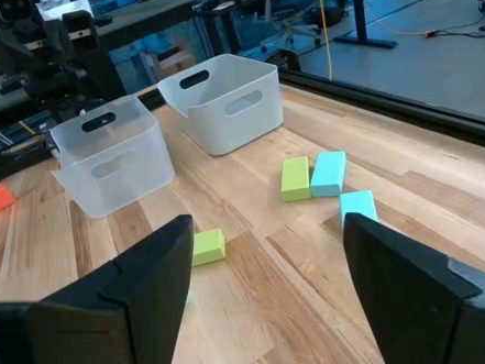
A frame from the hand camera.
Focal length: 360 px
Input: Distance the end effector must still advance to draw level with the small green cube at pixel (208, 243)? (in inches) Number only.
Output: 7.6
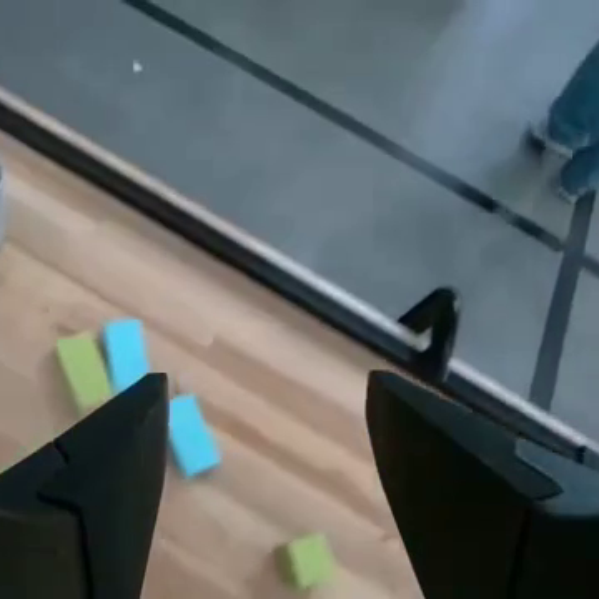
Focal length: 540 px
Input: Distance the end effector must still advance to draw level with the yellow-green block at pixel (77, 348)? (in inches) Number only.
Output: 11.7
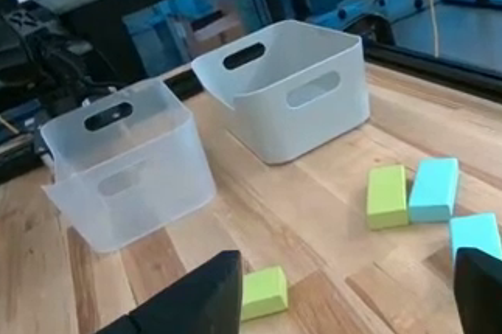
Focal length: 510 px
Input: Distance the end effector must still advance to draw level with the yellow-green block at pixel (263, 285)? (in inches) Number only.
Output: 7.7
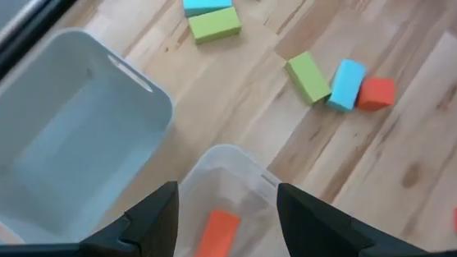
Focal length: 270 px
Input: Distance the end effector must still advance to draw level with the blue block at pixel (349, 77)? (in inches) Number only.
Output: 9.6
